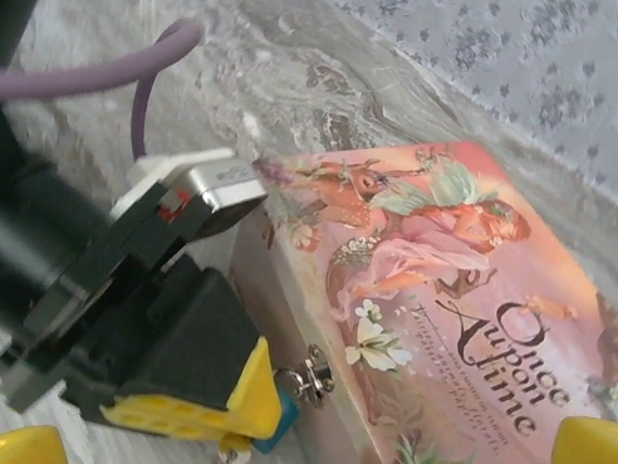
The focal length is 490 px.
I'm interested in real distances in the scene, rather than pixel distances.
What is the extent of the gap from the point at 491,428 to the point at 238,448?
11.0cm

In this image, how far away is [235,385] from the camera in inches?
7.09

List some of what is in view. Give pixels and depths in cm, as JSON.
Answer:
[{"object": "pink box", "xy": [466, 322], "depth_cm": 24.5}]

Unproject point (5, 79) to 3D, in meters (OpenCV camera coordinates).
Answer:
(-0.079, -0.040, 0.129)

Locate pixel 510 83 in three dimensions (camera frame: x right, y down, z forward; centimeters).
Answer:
(22.4, -16.4, 55.5)

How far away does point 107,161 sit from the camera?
0.359 m

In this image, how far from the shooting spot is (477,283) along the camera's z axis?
0.264 m

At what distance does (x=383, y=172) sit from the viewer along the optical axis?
297mm

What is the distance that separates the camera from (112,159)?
1.187ft

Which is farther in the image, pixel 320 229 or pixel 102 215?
pixel 320 229

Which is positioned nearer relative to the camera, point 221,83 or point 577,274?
point 577,274

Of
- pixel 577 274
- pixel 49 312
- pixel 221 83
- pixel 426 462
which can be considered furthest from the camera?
pixel 221 83

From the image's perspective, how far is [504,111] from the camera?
566mm

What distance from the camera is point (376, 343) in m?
0.222

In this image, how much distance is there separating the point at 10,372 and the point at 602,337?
0.927ft

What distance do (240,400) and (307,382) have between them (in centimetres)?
5.7

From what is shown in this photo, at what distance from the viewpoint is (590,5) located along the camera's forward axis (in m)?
0.476

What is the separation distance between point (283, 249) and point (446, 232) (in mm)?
99
